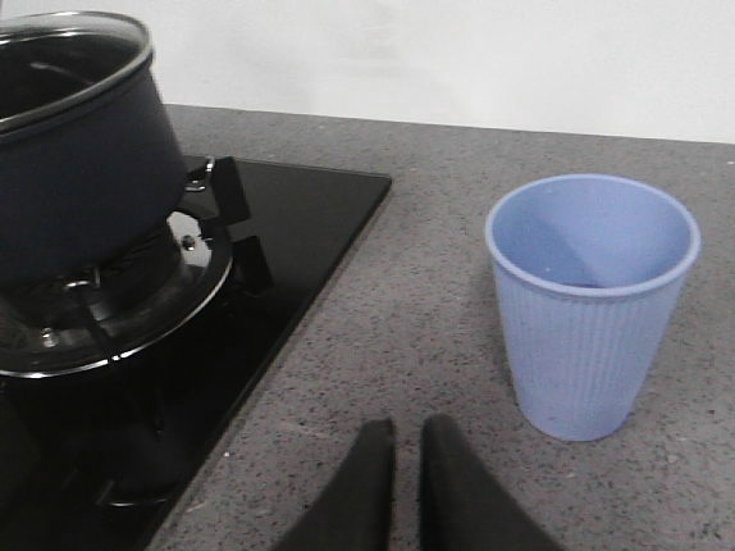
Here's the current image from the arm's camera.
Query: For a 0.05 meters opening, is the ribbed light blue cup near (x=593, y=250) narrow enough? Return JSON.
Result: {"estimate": false}
